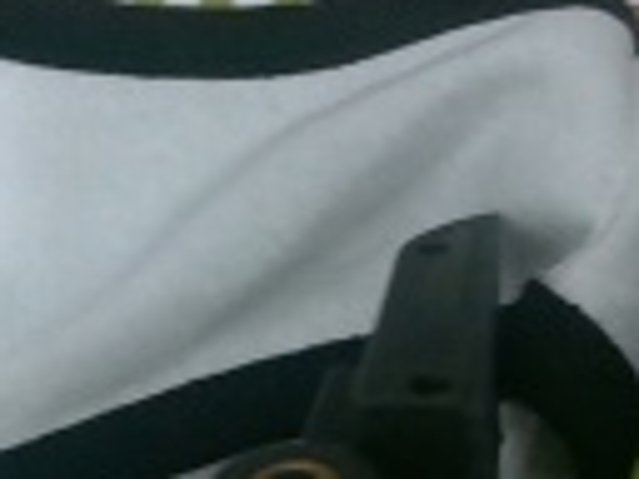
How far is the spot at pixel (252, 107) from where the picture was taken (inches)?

I'd estimate 4.3 in.

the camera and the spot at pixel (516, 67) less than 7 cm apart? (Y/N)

N

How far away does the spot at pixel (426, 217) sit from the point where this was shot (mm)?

The depth is 100 mm.

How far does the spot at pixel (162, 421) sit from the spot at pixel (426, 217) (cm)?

My estimate is 3.0 cm.

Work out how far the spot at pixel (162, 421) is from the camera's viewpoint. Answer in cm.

About 10.3 cm.

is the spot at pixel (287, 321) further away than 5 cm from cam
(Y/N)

Y

